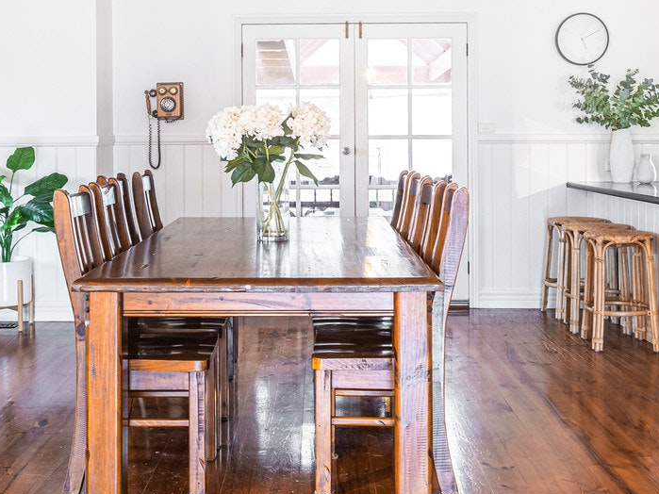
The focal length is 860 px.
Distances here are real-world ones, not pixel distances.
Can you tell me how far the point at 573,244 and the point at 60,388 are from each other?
10.3 feet

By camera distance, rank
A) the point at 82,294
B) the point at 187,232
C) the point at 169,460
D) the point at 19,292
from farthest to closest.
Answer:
the point at 19,292, the point at 187,232, the point at 169,460, the point at 82,294

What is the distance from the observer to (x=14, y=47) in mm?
5526

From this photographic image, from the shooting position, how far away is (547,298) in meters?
5.96

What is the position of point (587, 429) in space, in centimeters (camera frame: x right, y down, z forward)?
(101, 71, 349)

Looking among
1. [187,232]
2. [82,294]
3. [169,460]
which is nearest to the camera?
[82,294]

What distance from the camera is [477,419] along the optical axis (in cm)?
359

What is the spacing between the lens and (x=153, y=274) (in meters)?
2.58

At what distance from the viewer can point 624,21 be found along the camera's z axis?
19.8ft

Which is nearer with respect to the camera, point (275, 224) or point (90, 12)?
point (275, 224)

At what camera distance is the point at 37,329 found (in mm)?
5439

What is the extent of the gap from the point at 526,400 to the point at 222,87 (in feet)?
10.4

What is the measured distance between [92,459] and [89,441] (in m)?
0.06

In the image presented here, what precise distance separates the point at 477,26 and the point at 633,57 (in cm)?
109

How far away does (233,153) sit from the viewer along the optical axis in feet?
10.8

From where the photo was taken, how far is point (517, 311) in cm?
606

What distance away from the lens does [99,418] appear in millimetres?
2561

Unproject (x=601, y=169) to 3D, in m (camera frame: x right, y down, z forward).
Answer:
(1.89, -0.55, 6.14)

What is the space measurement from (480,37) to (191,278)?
408 centimetres

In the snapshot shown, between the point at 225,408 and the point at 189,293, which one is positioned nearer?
the point at 189,293

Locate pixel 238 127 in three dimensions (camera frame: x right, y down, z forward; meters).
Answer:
(-0.34, -0.45, 3.23)

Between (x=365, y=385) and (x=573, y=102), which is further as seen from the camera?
(x=573, y=102)

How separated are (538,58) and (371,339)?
3753 mm
